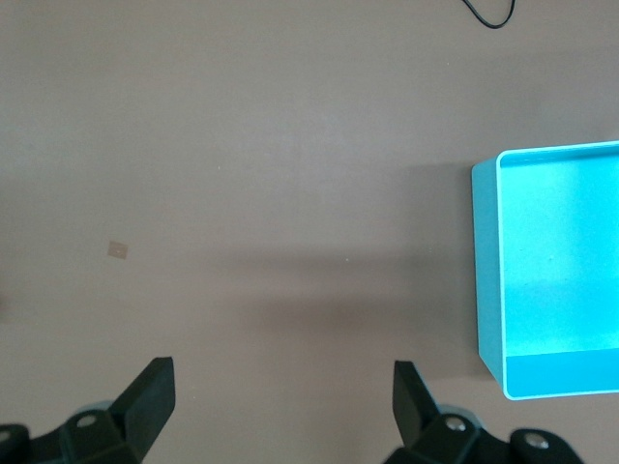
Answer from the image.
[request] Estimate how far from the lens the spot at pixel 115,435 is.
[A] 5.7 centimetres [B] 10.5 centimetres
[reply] B
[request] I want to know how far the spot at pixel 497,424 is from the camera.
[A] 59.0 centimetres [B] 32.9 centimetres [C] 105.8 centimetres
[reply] A
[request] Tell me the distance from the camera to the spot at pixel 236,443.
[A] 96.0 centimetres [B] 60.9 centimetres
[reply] B
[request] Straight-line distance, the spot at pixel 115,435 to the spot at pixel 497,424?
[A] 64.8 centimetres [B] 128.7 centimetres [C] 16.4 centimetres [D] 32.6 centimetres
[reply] A
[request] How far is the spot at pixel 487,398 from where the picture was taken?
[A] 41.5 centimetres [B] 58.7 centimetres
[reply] B
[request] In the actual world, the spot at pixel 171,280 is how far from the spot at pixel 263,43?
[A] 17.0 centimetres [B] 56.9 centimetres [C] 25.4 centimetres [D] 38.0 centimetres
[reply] D
